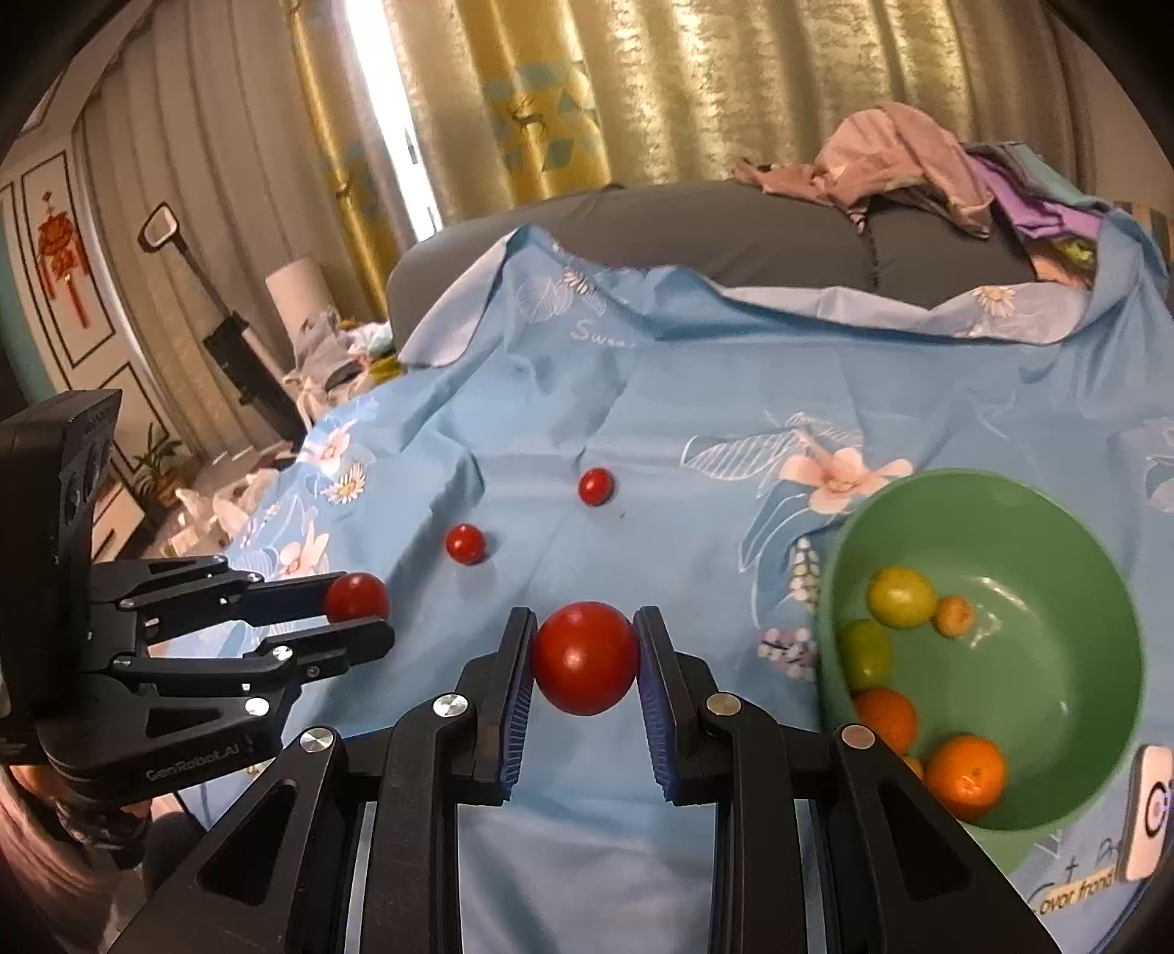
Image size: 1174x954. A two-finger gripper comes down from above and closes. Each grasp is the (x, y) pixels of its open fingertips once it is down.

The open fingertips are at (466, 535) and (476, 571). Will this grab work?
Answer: Yes

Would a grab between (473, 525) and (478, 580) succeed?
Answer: Yes

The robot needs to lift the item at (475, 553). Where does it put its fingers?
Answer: [[444, 568], [497, 536]]

